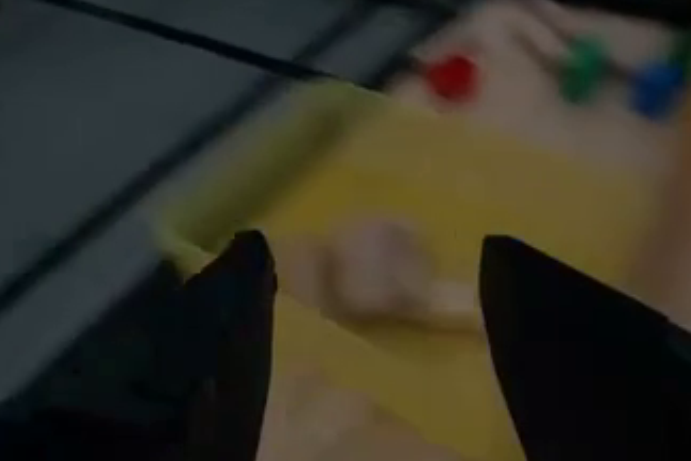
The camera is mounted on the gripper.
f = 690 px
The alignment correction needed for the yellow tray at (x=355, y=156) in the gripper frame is 1.3 centimeters to the right and 13.9 centimeters down.
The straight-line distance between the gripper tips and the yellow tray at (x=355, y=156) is 44.7 centimeters.
